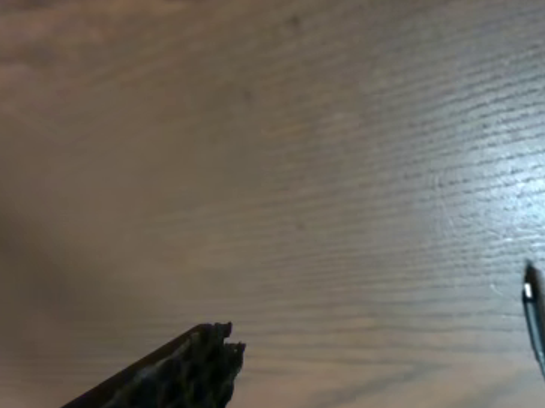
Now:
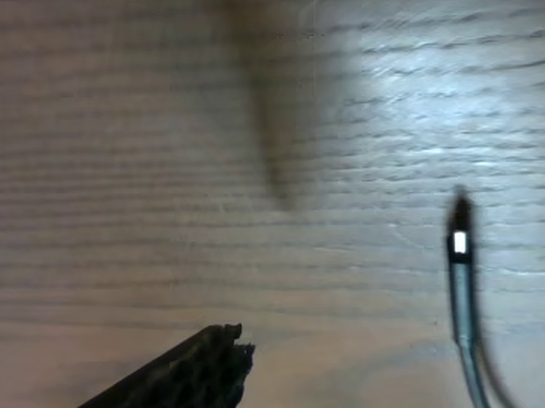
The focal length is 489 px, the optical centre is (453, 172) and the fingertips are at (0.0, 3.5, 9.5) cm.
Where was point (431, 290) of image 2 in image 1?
[523, 329]
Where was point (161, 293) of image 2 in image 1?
[365, 337]
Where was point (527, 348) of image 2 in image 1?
out of view
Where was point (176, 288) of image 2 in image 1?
[374, 333]
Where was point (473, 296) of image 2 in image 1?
out of view
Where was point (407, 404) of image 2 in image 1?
out of view
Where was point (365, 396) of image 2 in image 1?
out of view
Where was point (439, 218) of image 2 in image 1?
[518, 279]
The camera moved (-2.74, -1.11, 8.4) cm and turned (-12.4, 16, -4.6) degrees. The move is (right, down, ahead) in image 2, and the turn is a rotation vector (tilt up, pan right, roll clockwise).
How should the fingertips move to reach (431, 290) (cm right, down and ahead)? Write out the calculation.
In image 1: (523, 329)
Lens distortion: small
Corrected for the turn = (523, 329) rotated by (12.4, -16, 4.6) degrees = (377, 217)
Shift in y = 217 - 290 = -73 px
Pixels from centre = 217 - 172 = 45 px
Depth = (focal length * move down - pixels from centre * move ahead) / shift = (489 * (-1.11) - 45 * 8.4) / (-73) = (-542.79 - 378) / (-73) = -920.79 / (-73) = 12.6 cm
Right of the camera = (x - centre x) * depth / focal length = (431 - 453) * 12.6 / 489 = -0.6 cm
Down from the camera = (y - centre y) * depth / focal length = (290 - 172) * 12.6 / 489 = 3.0 cm
Offset = (right, down, depth) - fingertips = (-0.6, 3.0, 12.6) - (0.0, 3.5, 9.5) = (-0.6, -0.5, 3.1) cm
Between the fingers? no
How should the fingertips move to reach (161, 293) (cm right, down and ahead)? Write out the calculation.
In image 1: (365, 337)
Lens distortion: small
Corrected for the turn = (365, 337) rotated by (12.4, -16, 4.6) degrees = (211, 222)
Shift in y = 222 - 293 = -71 px
Pixels from centre = 222 - 172 = 50 px
Depth = (focal length * move down - pixels from centre * move ahead) / shift = (489 * (-1.11) - 50 * 8.4) / (-71) = (-542.79 - 420) / (-71) = -962.79 / (-71) = 13.6 cm
Right of the camera = (x - centre x) * depth / focal length = (161 - 453) * 13.6 / 489 = -8.1 cm
Down from the camera = (y - centre y) * depth / focal length = (293 - 172) * 13.6 / 489 = 3.4 cm
Offset = (right, down, depth) - fingertips = (-8.1, 3.4, 13.6) - (0.0, 3.5, 9.5) = (-8.1, -0.1, 4.1) cm
Between the fingers? no
